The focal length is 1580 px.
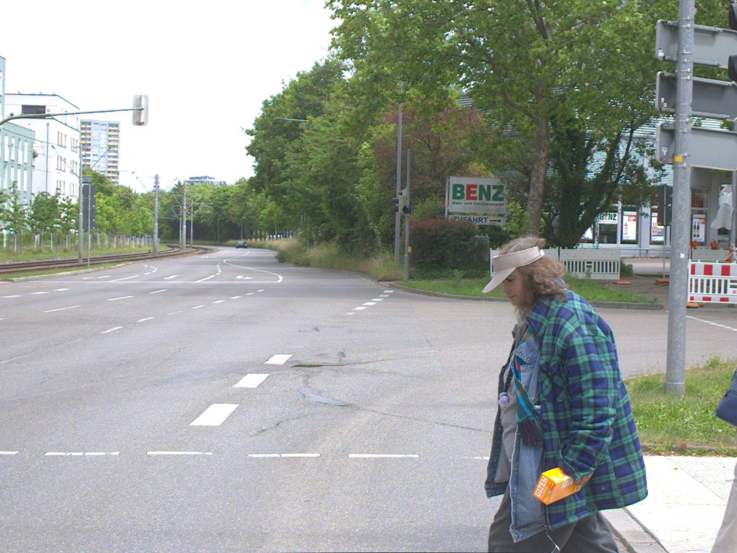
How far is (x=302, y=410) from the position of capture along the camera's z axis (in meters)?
13.9

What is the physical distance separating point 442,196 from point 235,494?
46.9 metres

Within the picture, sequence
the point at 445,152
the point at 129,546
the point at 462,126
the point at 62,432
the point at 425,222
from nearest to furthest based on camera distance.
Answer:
1. the point at 129,546
2. the point at 62,432
3. the point at 462,126
4. the point at 425,222
5. the point at 445,152

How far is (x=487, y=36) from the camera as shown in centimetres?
4295

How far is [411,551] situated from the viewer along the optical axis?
311 inches

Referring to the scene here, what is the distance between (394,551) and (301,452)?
3.60 m

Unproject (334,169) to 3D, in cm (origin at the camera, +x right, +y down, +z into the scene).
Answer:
(-155, -479, 7128)

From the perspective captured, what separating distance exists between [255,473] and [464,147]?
4911 cm

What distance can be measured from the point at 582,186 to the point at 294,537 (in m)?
46.1

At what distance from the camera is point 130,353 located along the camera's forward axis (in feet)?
67.1

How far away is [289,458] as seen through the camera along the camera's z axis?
11.1 meters

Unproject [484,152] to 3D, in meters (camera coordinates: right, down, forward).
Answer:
(3.86, -4.09, 52.42)

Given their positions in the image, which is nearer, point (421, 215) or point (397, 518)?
point (397, 518)

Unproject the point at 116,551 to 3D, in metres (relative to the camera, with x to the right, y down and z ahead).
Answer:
(-1.24, 1.35, 7.83)

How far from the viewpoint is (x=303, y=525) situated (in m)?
8.55

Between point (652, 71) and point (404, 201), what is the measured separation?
549 inches

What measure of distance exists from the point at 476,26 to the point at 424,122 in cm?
1552

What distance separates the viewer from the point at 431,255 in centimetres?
5342

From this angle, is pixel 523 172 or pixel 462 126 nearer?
pixel 462 126

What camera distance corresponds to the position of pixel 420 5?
4155 centimetres

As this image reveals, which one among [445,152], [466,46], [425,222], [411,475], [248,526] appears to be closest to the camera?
[248,526]

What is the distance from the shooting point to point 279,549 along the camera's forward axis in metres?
7.96

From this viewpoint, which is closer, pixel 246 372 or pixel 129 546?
pixel 129 546
